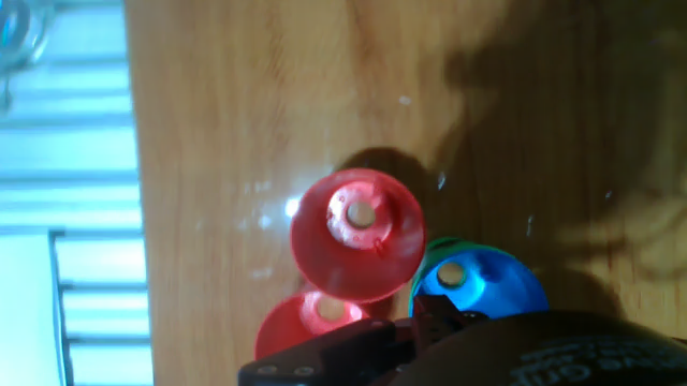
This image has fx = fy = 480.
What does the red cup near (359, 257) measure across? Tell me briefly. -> 0.077 metres wide.
